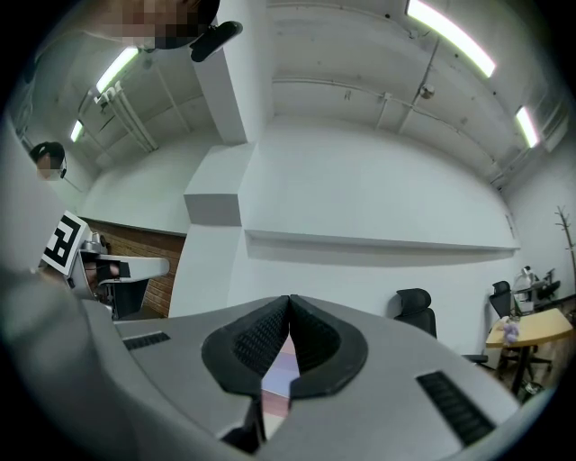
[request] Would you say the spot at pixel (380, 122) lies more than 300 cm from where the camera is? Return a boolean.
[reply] False
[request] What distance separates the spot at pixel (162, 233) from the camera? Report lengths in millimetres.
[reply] 1038
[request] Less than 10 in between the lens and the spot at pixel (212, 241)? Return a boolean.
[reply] False
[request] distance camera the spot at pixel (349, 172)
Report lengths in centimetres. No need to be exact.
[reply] 104
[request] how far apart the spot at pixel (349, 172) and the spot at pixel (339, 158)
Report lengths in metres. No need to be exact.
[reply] 0.18
